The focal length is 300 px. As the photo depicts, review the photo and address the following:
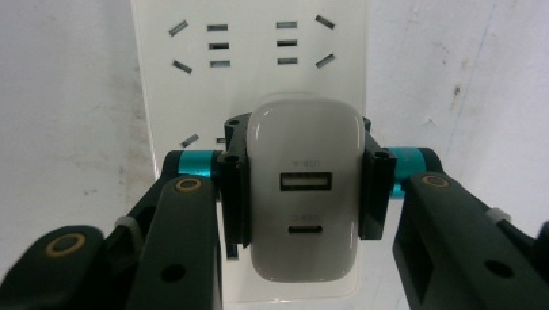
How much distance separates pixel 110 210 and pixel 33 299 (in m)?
0.120

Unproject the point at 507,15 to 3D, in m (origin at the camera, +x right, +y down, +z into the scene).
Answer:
(0.107, -0.064, 0.136)

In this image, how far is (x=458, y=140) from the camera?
0.491ft

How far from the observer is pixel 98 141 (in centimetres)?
14.5

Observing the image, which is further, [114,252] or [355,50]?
[355,50]

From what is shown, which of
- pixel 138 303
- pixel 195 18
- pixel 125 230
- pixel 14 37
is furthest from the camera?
pixel 14 37

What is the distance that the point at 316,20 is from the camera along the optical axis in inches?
4.21

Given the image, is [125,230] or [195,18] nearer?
[125,230]

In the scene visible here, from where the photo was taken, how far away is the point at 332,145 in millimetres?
86

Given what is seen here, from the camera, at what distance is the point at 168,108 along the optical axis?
113mm

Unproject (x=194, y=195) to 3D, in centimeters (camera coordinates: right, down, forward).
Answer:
(-2.0, 1.0, 7.2)

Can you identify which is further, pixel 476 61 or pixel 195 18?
pixel 476 61

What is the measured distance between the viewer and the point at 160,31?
10.7 cm

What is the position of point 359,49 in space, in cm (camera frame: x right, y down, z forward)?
(3.2, -3.9, 11.0)

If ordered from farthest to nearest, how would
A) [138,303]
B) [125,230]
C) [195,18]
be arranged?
[195,18], [125,230], [138,303]

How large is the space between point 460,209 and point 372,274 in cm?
11.6

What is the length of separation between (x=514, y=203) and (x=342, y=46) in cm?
13.3

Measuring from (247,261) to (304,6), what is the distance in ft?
0.349

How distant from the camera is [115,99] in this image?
0.140 m

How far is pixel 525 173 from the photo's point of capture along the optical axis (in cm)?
15.5

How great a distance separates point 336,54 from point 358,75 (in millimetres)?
11

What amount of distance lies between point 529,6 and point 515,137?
61 millimetres

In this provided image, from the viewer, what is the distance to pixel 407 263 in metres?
0.076
